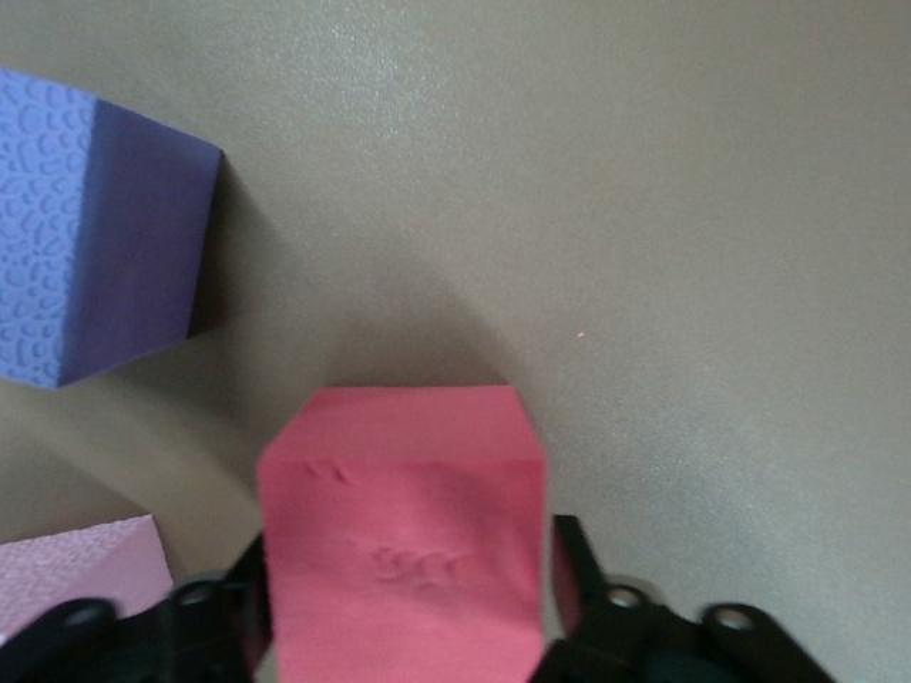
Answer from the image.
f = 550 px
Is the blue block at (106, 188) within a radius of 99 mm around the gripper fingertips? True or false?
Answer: False.
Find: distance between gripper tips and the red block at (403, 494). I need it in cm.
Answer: 5.9 cm.
